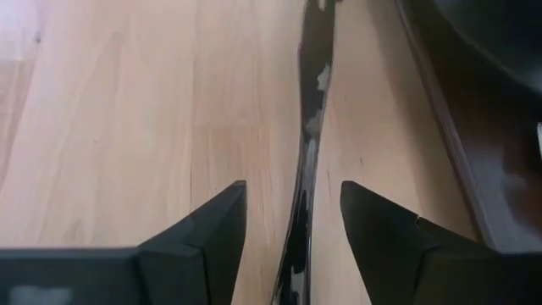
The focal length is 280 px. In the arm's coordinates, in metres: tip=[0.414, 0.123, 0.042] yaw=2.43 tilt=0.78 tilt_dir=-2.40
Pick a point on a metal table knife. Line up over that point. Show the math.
Metal table knife: pixel (290, 287)
Where the gripper would land: (280, 221)
Offset right in the image ~ 0.006 m
Offset up in the image ~ -0.034 m
Image right, in the arm's axes = (cos(yaw), sin(yaw)) = (cos(2.43), sin(2.43)) = (-0.757, 0.653)
Image up, in the arm's axes = (-sin(yaw), cos(yaw)) = (-0.653, -0.757)
Move = offset right * image right + offset up * image up = 0.006 * (-0.757, 0.653) + (-0.034) * (-0.653, -0.757) = (0.018, 0.030) m
Goal = tip + move = (0.414, 0.123) + (0.018, 0.030) = (0.432, 0.153) m
Length of the move = sqrt(0.018**2 + 0.030**2) = 0.035 m
Lined up before the move (within 0.02 m)? 0.035 >= 0.02, so no
